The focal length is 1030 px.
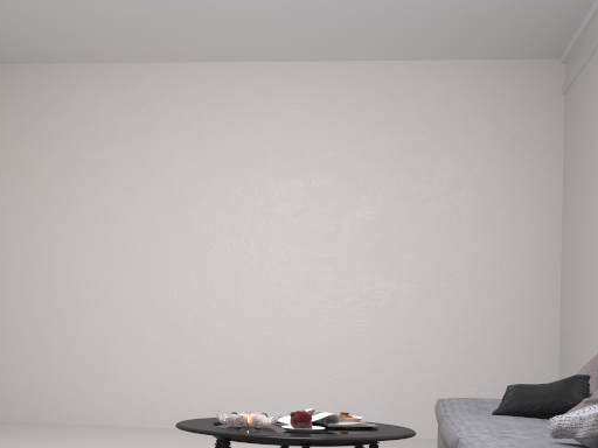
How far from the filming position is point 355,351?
879 cm

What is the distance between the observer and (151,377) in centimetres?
890

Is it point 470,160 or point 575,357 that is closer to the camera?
point 575,357

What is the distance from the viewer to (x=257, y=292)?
8.92 meters

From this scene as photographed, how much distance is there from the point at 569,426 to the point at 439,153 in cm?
564

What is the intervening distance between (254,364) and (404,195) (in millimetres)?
1935

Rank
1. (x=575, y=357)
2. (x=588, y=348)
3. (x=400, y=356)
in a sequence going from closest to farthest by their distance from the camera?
(x=588, y=348)
(x=575, y=357)
(x=400, y=356)

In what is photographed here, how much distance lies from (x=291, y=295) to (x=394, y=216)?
3.62 ft

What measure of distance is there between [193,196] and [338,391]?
83.0 inches

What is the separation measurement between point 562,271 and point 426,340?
1240mm

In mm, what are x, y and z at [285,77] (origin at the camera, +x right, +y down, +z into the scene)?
(-123, -1263, 9115)

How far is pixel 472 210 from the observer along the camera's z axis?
29.0ft

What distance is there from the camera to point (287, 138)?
905cm

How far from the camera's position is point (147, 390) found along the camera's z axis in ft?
29.2

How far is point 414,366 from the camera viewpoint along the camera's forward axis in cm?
874

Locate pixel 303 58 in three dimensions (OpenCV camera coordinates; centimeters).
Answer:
(3, -141, 904)

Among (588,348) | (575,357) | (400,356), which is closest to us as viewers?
(588,348)

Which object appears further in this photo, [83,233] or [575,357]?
[83,233]

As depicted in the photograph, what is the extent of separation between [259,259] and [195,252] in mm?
568

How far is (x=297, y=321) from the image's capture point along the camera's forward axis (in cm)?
886

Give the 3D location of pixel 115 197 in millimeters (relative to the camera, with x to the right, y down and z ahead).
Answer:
(-1626, -232, 9111)

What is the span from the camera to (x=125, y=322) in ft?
29.5

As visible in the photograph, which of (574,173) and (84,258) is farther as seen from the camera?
(84,258)
